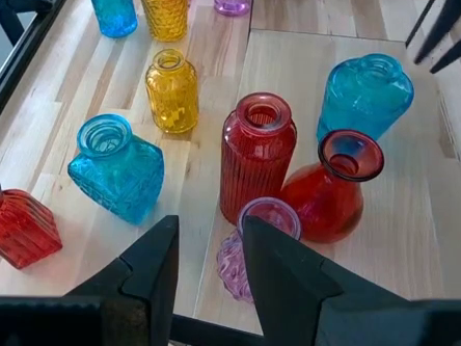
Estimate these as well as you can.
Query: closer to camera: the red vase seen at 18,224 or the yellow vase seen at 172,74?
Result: red vase
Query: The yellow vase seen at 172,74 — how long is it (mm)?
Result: 100
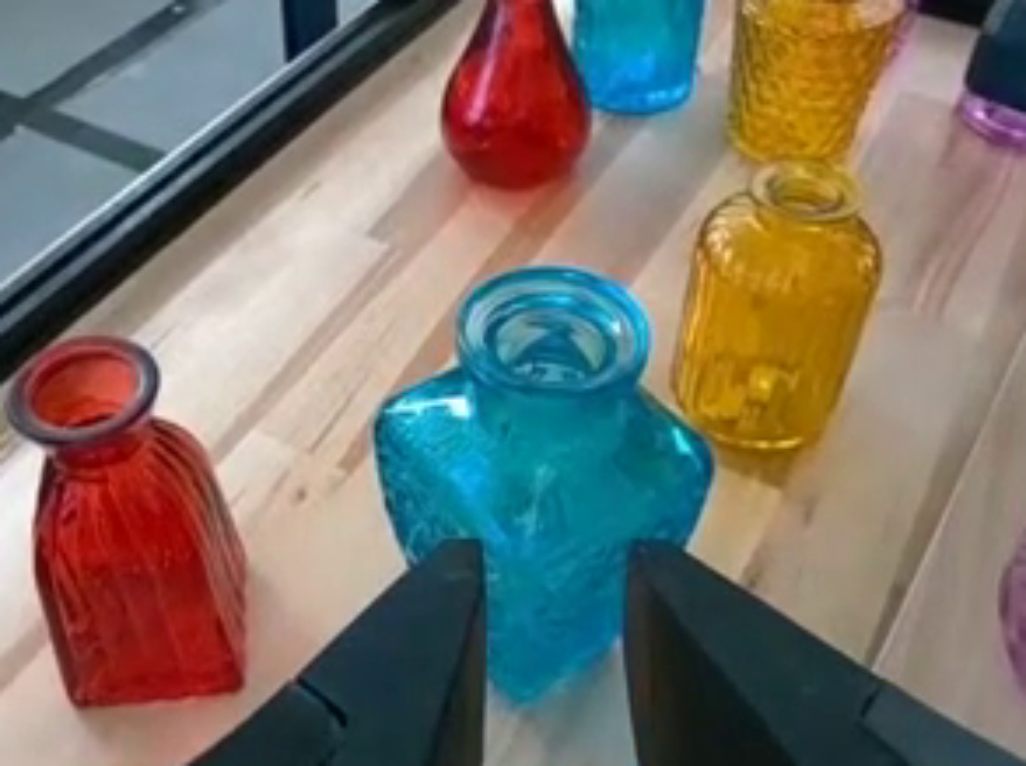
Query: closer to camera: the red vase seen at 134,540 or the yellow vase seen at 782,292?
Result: red vase
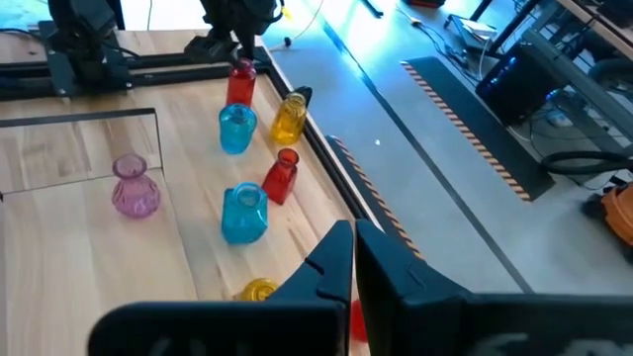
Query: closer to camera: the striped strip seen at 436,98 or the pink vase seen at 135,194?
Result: pink vase
